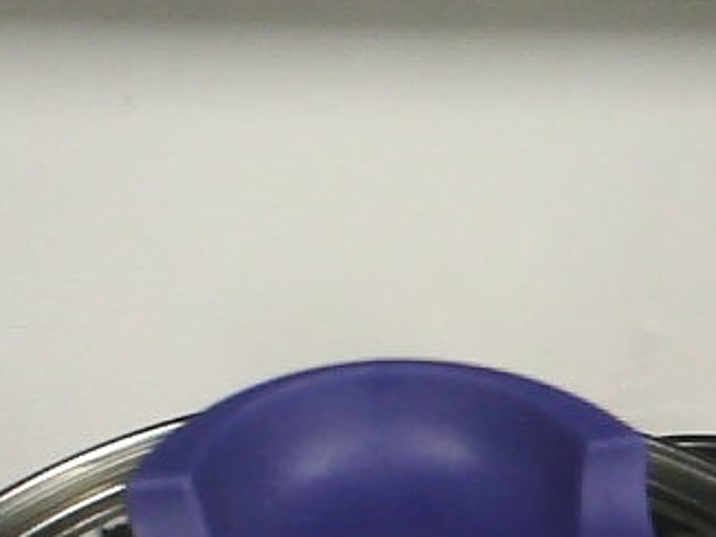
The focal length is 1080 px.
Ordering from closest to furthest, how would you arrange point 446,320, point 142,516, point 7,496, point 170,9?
point 142,516
point 7,496
point 170,9
point 446,320

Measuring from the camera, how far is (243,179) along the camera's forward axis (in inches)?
18.92

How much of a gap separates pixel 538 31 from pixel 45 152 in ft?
0.727

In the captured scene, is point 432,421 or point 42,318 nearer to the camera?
point 432,421

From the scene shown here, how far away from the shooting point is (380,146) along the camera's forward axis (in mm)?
491

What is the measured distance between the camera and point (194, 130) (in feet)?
1.540

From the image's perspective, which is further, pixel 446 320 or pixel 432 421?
pixel 446 320

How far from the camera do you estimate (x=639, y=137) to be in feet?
1.703

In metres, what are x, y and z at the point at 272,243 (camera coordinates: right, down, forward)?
(-0.039, -0.011, 0.493)

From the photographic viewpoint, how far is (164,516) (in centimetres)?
10.4

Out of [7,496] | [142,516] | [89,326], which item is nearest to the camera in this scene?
[142,516]

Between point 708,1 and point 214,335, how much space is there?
0.913ft

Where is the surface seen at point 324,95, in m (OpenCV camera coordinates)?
(-0.014, -0.075, 0.478)

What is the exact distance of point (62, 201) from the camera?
465 mm

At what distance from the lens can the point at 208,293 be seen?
49.3 cm

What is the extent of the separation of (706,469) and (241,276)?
1.095 ft

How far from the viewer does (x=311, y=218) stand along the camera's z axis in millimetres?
494

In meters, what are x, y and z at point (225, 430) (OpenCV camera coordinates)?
(-0.014, 0.018, 0.118)

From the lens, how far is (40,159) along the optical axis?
0.458 meters

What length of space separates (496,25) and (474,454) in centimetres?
39.0

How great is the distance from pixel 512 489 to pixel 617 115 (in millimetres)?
420

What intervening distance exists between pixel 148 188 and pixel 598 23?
216 millimetres

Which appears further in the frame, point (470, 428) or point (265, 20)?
point (265, 20)
